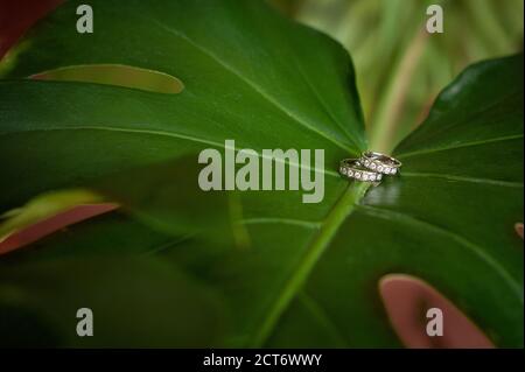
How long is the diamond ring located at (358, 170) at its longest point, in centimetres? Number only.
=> 2.0
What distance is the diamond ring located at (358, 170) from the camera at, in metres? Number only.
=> 0.484
